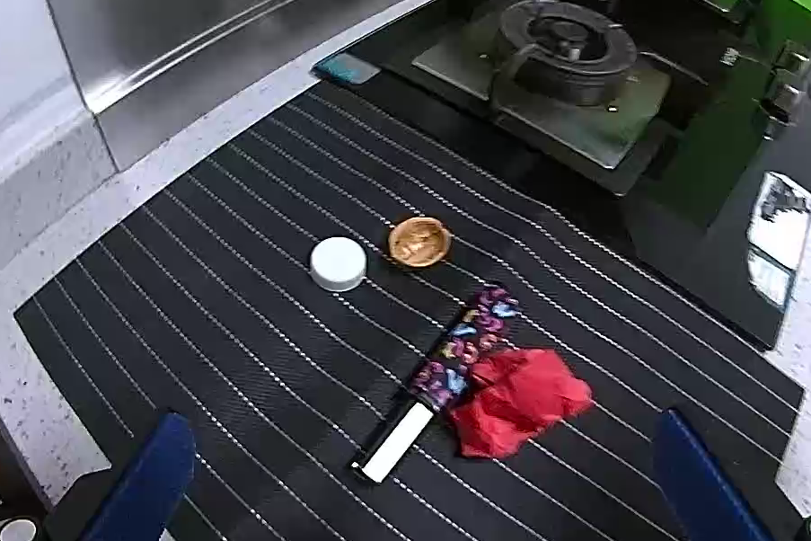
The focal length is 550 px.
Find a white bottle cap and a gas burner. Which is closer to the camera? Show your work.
White bottle cap: pixel (335, 262), depth ≈ 31.9 cm
Gas burner: pixel (575, 56), depth ≈ 42.3 cm
Comparison: 31.9 < 42.3
Closer: white bottle cap
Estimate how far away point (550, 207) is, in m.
0.37
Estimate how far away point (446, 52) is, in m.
0.46
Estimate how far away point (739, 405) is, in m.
0.29
